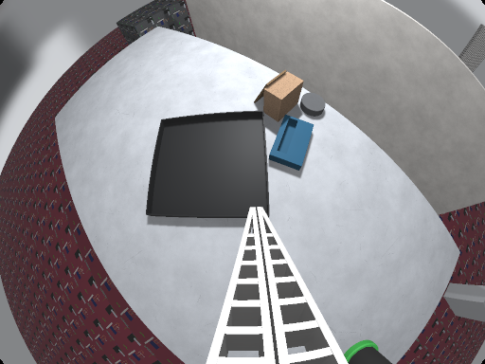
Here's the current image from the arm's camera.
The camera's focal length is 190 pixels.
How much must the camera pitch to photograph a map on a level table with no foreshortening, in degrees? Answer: 17°.
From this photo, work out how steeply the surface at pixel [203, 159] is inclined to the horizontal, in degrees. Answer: 0°.
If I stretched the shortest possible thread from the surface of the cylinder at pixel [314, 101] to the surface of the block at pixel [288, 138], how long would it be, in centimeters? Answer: 3.9 centimeters.
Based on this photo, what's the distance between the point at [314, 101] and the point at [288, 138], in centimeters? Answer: 11.8 centimeters.
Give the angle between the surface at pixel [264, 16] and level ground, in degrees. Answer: 90°.
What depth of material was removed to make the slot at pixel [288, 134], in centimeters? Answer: 1.8 centimeters.
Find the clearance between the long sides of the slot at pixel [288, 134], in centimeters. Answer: 2.0 centimeters.
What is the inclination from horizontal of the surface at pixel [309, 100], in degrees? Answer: 1°.
